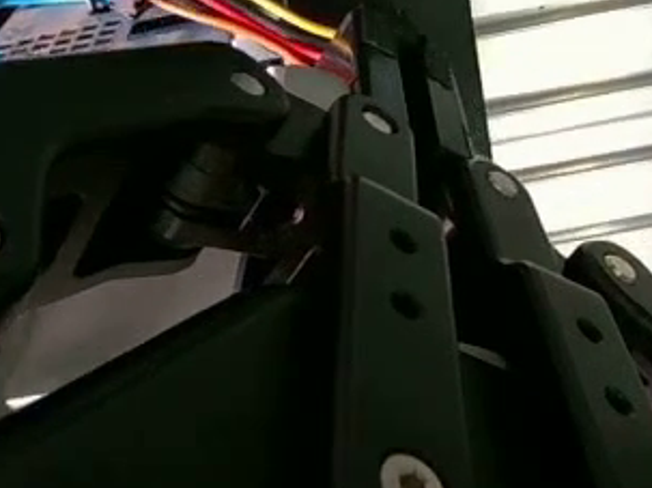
Question: At what distance from the camera does pixel [601, 158] appear, in inches?
Answer: Maybe 15.4 in.

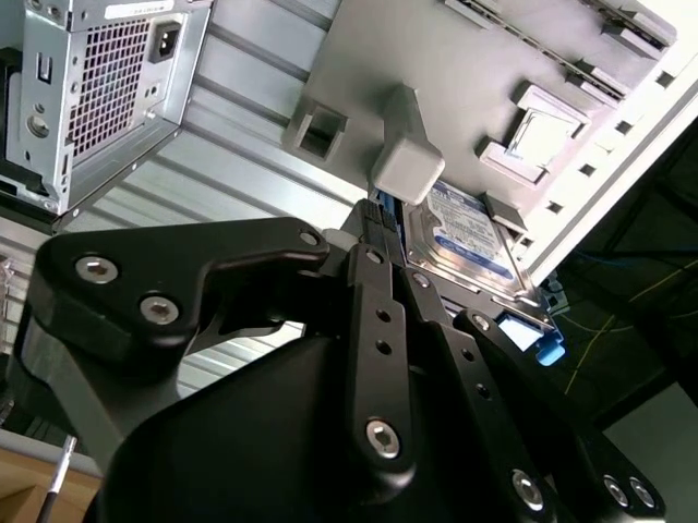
Question: At what distance from the camera does pixel [228, 94] appear, in inches?
Answer: Maybe 13.4 in.

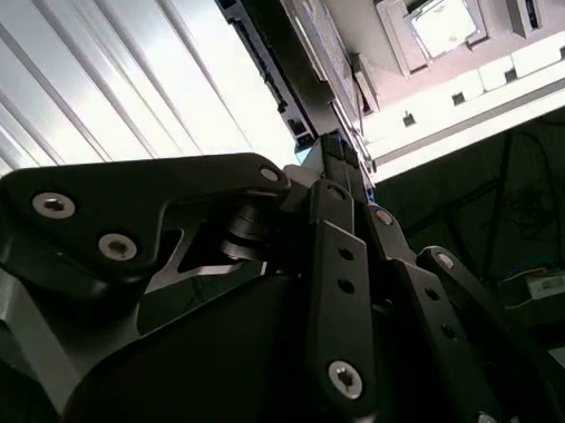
Question: At what distance from the camera does pixel [41, 177] appear, in inches?
Answer: Maybe 3.1 in.

